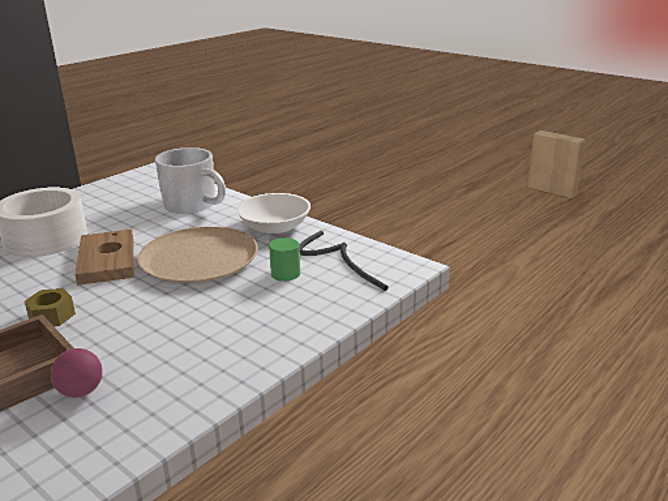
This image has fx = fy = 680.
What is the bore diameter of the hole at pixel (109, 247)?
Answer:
1.1 inches
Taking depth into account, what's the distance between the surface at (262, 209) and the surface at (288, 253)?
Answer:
6.8 inches
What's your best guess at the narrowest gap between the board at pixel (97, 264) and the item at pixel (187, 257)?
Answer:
0.2 inches
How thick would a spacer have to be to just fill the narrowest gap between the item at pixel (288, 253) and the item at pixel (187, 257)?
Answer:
0.9 inches
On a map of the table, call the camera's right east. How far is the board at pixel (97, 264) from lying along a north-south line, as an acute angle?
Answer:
15°
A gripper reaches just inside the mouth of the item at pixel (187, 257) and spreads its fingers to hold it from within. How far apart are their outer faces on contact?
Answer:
5.1 inches
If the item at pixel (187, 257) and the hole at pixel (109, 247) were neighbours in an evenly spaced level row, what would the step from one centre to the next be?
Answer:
4.1 inches
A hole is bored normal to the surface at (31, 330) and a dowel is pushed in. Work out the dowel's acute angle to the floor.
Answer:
1°
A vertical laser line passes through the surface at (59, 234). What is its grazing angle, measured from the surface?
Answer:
0°
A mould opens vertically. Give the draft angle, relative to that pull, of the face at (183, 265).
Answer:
90°
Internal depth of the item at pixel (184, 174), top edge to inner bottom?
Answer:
2.5 inches
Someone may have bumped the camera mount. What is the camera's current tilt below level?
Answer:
27°
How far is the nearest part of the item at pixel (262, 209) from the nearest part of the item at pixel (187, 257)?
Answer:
0.4 inches
